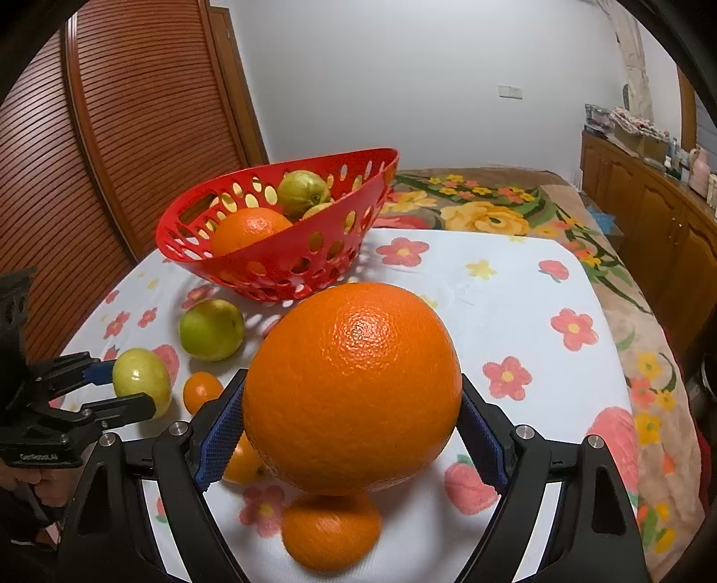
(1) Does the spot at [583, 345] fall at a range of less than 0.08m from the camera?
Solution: no
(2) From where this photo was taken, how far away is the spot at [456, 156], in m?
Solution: 1.745m
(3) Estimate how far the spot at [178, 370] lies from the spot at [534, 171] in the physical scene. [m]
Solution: 1.537m
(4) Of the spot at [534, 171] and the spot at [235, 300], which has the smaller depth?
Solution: the spot at [235, 300]
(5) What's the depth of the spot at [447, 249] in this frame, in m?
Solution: 0.274m
